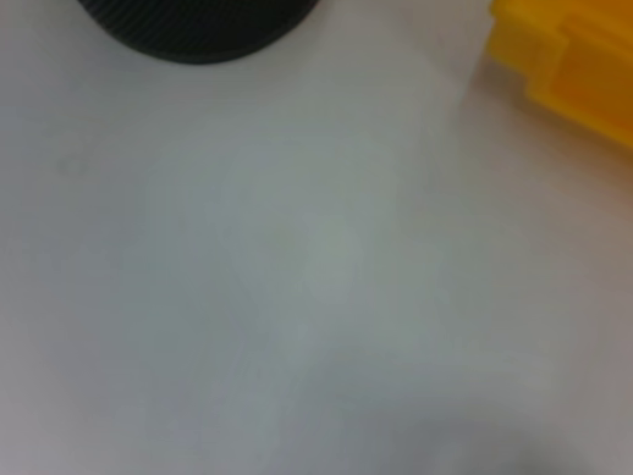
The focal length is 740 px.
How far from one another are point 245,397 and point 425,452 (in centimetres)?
5.0

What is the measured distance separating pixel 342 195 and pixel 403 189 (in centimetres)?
1.7

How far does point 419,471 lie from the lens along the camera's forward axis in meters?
0.19

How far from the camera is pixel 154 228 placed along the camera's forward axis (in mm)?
205

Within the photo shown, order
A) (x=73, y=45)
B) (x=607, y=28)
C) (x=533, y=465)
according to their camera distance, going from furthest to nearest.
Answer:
(x=73, y=45), (x=533, y=465), (x=607, y=28)

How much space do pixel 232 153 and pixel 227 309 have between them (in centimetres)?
4.3

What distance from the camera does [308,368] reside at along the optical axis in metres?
0.20

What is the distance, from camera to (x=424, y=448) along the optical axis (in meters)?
0.19

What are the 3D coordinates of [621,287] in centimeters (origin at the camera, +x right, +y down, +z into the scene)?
(8.2, 1.3, 19.7)

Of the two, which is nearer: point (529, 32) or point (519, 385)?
point (529, 32)

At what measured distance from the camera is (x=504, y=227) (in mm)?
201

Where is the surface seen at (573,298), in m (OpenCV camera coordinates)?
(0.069, 0.016, 0.197)

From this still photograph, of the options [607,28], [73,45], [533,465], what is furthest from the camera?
[73,45]

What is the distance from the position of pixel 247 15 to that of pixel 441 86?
0.06m

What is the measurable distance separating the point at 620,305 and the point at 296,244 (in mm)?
89

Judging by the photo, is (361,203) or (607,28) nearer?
(607,28)

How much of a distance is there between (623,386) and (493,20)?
107 mm

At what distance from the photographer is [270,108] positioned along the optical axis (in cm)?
20.8

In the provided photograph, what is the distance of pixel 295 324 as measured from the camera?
0.655ft

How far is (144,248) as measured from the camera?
8.04 inches

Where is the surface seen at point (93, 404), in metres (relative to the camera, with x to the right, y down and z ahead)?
(-0.059, 0.044, 0.199)

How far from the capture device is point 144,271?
0.667 ft

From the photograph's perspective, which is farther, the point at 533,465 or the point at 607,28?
the point at 533,465
